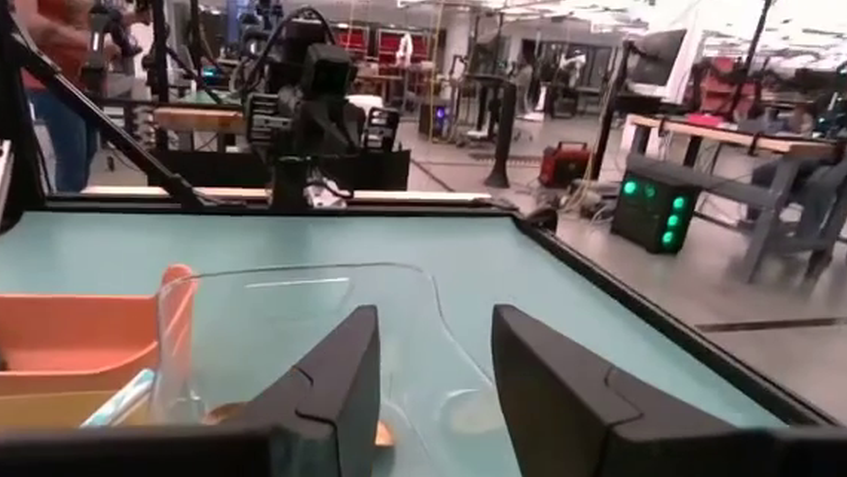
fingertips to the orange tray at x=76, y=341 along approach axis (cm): 23.5
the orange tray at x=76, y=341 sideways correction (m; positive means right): -0.253
